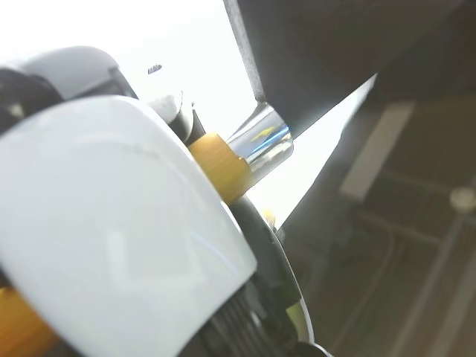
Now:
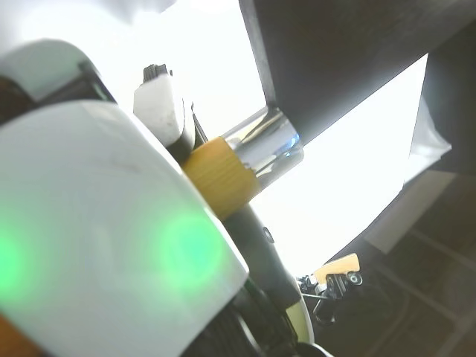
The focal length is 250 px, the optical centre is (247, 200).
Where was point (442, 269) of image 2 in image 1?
[418, 201]
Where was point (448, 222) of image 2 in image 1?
[415, 154]
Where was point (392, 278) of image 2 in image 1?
[375, 222]
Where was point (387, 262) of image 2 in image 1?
[366, 207]
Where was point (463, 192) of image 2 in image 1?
[422, 122]
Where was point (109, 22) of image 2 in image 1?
out of view
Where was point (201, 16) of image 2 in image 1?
out of view
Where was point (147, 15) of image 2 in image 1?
out of view
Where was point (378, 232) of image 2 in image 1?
[351, 181]
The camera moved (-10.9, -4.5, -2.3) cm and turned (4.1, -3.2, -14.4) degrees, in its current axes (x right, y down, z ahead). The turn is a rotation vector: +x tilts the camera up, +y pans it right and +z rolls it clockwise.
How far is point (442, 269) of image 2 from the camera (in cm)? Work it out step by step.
Same point in image 1: (418, 201)
Lens distortion: too large to triangulate
Depth ≈ 191.7 cm
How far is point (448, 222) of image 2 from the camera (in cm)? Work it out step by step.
Same point in image 1: (415, 154)
Lens distortion: too large to triangulate
Depth ≈ 198.3 cm
